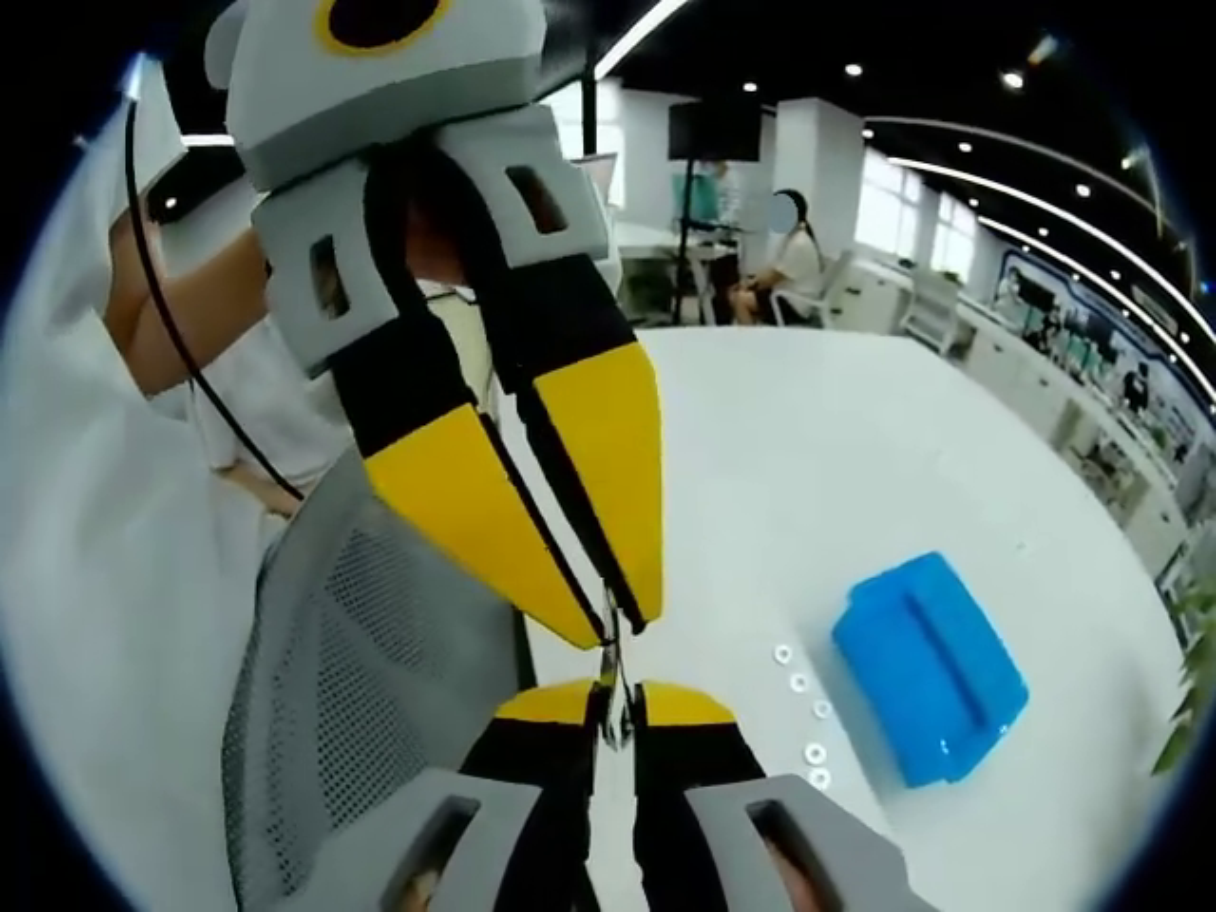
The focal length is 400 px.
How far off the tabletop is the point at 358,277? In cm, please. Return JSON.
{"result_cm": 25.8}
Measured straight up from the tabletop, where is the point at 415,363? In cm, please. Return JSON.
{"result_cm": 24.3}
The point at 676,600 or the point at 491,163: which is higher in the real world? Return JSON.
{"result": "point at 491,163"}
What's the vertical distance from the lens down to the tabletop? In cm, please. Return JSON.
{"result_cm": 26.7}
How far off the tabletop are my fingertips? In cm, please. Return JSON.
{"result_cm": 13.7}
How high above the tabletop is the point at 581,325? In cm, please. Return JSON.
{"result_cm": 24.4}
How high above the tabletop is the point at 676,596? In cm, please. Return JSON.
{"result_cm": 0.0}
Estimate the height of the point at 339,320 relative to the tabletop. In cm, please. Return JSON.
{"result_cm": 25.3}
